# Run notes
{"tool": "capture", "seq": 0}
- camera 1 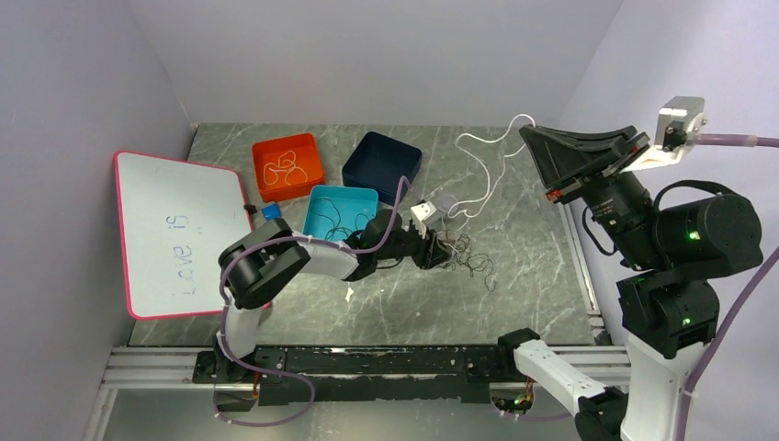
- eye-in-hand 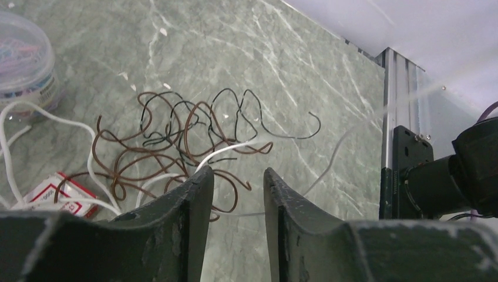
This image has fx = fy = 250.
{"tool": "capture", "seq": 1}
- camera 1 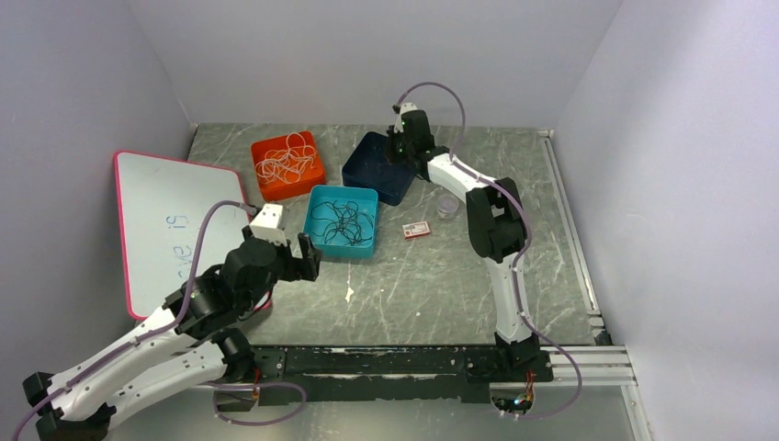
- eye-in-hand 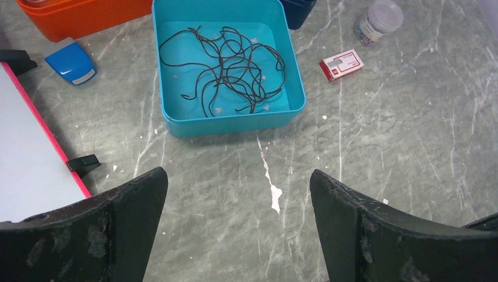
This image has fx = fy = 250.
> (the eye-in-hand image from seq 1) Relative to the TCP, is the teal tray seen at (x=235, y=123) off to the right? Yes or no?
no
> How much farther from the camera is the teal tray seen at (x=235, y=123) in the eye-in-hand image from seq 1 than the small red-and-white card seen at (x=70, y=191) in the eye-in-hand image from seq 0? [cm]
15.5 cm
